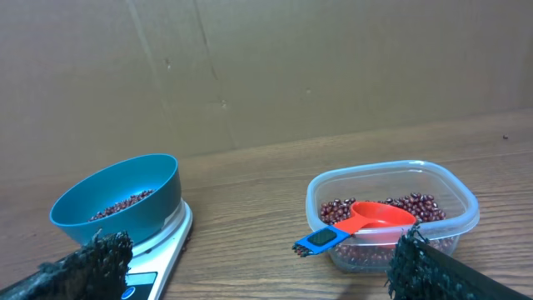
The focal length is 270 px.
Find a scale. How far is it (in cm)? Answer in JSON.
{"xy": [156, 253], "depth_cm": 34.8}
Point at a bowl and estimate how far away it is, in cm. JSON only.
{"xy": [146, 172], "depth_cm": 44.5}
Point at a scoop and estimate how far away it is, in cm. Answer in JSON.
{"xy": [375, 215], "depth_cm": 28.2}
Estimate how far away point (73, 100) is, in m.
0.66
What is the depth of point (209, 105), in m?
0.62
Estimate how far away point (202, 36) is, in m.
0.56
